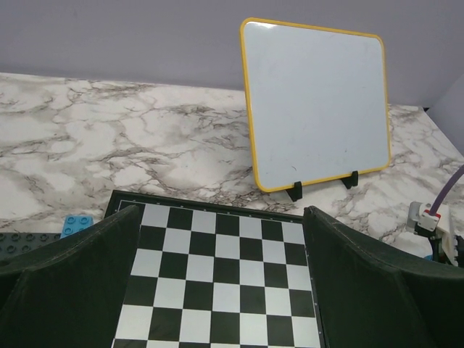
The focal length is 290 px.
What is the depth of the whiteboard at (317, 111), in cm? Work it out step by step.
True size ≈ 27.6 cm
Edges: (310, 26), (323, 180)
Apparent size = √((323 − 310)² + (180 − 26)²) = 155 px
Depth = focal length × true size / apparent size = 290 × 27.6 / 155 = 51.6 cm
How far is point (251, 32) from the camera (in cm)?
44.4
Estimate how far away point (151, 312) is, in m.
0.337
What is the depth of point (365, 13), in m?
0.594
